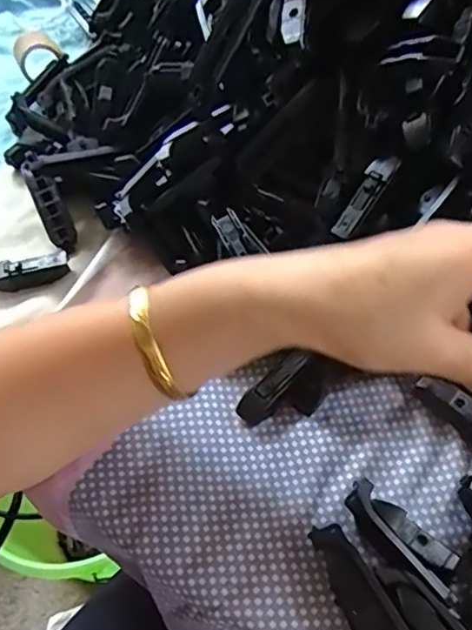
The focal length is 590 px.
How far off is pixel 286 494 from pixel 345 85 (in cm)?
22.1

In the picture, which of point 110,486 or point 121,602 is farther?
point 121,602

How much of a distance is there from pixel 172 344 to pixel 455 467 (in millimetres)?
164

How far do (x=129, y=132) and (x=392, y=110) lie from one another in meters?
0.17

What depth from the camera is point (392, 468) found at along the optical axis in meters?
0.30

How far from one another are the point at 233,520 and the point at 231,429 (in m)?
0.05

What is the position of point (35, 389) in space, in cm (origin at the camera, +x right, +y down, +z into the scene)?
(-8.8, 3.3, 26.1)

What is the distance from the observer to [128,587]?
1.733ft

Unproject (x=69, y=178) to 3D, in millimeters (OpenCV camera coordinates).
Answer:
(-111, -89, 419)

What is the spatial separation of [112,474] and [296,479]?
9.8 centimetres

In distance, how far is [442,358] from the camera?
0.23 meters

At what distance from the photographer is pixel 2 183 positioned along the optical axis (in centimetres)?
45.5

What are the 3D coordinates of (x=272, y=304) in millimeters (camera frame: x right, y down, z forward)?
(14, -3, 230)

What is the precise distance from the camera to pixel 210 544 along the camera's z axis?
11.10 inches

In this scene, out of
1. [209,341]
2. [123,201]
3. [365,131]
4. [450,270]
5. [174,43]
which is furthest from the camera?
[174,43]

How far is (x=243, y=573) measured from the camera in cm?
27.2

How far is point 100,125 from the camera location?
0.41 m

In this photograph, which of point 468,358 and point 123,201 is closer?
point 468,358

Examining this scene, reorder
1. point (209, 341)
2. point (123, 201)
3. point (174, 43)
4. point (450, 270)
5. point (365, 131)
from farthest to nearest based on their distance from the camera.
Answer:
point (174, 43) → point (123, 201) → point (365, 131) → point (209, 341) → point (450, 270)

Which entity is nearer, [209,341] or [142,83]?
[209,341]

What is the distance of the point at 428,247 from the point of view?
0.741ft

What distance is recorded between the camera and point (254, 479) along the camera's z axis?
0.30 meters
